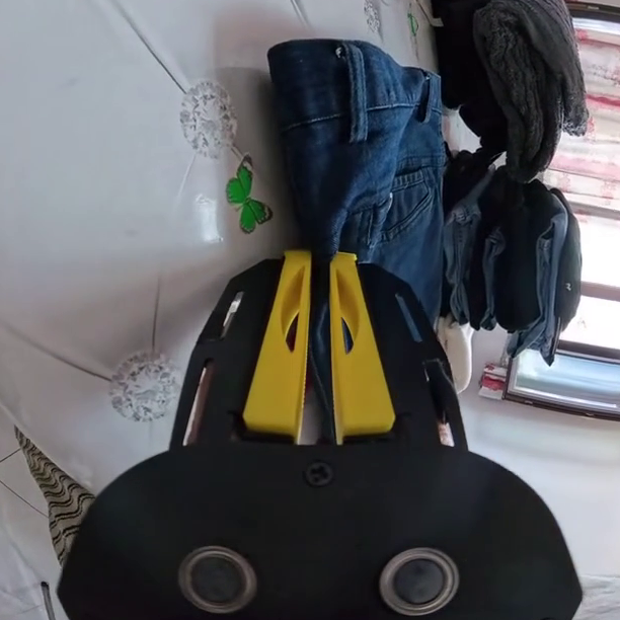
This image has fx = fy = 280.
In camera coordinates, pixel (460, 171) has a depth of 51.9 cm.
In camera coordinates, pixel (454, 300) has a depth of 67.5 cm.
In camera coordinates, pixel (180, 145) has a depth of 10.0 cm.
In camera coordinates, pixel (129, 180) has a depth of 8.8 cm.
In camera coordinates, pixel (579, 262) has a depth of 40.0 cm.
In camera coordinates, pixel (533, 274) has a depth of 47.0 cm.
The distance separating pixel (533, 274) and pixel (481, 253) is roughly 12.2 cm.
In camera coordinates, pixel (481, 253) has a depth of 54.0 cm.
